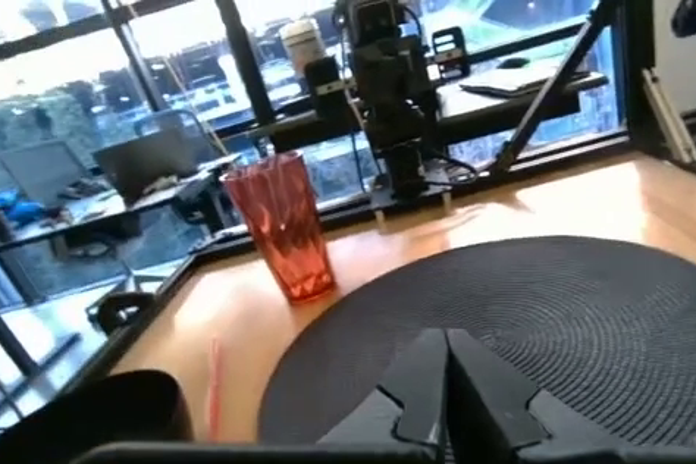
what length is the cup at x=269, y=185
1. 16 cm 2. 34 cm
1.
In the real world, how wide is the cup at x=269, y=185?
1. 2 cm 2. 4 cm 3. 7 cm
3.
Distance of the cup at x=269, y=185 from the lens?
1. 28 cm 2. 50 cm 3. 15 cm
2.
